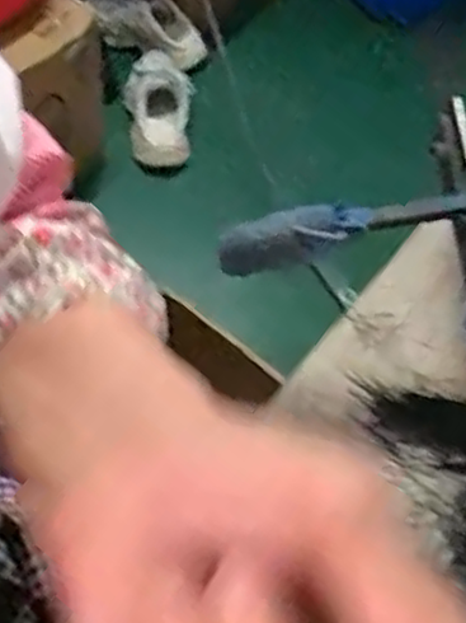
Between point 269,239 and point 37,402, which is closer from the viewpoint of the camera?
point 37,402

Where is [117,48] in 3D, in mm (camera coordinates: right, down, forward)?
(-213, -483, 1551)

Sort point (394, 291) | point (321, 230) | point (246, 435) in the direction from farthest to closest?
point (394, 291) > point (321, 230) > point (246, 435)

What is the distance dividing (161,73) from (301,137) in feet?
0.874

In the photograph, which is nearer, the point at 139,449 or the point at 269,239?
the point at 139,449

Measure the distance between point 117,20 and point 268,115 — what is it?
34.2cm

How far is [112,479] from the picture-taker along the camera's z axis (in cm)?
21.7

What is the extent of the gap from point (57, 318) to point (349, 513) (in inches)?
5.34

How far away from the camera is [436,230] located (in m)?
0.496

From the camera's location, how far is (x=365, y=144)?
1.493 meters

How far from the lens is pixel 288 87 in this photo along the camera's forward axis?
148.9cm

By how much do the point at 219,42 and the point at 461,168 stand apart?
3.680 ft

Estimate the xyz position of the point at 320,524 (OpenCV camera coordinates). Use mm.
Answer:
(18, 45, 184)

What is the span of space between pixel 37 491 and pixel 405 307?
12.55 inches

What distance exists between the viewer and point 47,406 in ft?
0.830

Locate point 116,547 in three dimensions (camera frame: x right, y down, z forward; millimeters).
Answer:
(-28, 56, 207)

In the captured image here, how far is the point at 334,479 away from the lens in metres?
0.189

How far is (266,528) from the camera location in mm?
190

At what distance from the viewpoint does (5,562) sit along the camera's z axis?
0.477m

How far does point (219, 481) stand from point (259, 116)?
1337 mm

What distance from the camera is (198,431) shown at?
0.216 m

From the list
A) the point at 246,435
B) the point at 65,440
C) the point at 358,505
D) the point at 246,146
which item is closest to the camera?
the point at 358,505

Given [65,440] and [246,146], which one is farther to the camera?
[246,146]
